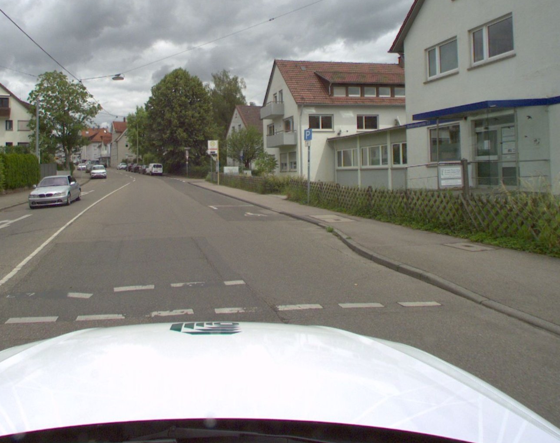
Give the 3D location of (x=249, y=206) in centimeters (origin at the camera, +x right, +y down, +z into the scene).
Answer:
(-131, -59, 1656)

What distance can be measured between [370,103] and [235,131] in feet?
95.1

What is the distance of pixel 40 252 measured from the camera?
7.43 meters

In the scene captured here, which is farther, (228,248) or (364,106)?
(364,106)

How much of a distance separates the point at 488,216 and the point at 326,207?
21.8ft

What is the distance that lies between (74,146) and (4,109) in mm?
9276

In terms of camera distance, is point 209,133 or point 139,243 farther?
point 209,133

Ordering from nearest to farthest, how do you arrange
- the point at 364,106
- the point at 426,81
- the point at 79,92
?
the point at 426,81 < the point at 364,106 < the point at 79,92

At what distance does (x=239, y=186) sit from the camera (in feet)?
90.8

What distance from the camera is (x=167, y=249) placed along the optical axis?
304 inches

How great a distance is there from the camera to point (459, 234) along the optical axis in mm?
9399

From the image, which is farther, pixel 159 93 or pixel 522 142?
pixel 159 93

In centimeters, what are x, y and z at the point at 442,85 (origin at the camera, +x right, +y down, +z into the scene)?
(611, -529, 1732)

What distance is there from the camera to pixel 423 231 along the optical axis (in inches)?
396

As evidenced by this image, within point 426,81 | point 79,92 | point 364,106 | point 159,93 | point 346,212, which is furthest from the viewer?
point 159,93

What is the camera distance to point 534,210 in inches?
311

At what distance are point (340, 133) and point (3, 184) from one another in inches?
980

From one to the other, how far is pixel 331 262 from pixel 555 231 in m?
3.50

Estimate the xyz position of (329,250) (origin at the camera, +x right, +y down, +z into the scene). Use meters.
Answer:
(0.83, 0.49, 8.24)

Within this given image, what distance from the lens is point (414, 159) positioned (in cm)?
1931

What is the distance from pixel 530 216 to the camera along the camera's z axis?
791cm

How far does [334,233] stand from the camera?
10.1 meters

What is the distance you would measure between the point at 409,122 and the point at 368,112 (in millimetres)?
16800
